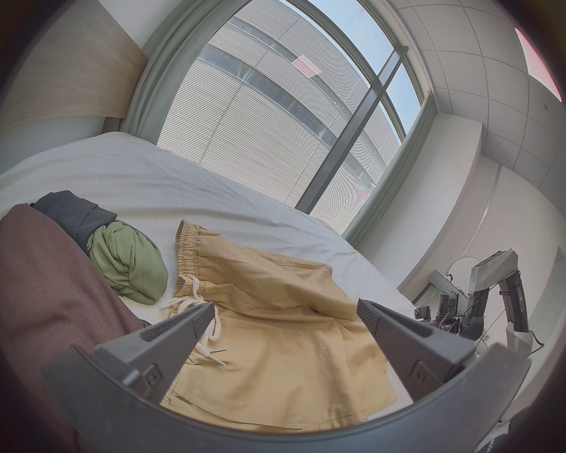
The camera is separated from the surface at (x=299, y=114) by 110 centimeters.
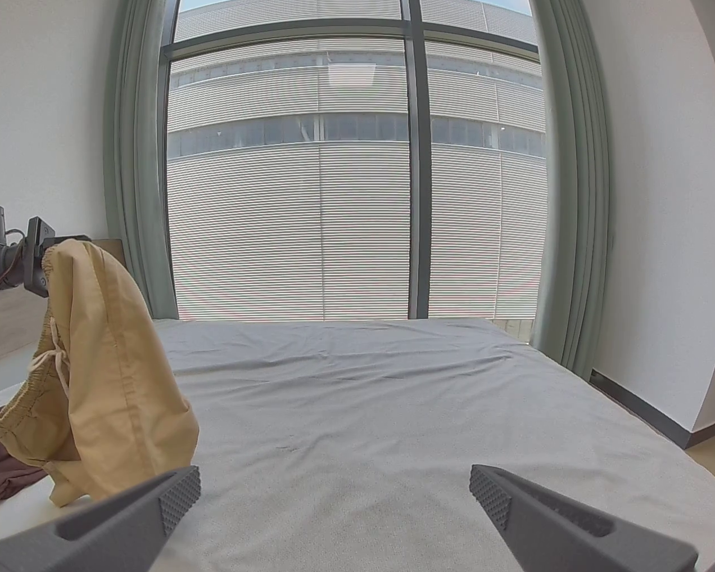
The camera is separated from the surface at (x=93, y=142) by 114 centimeters.
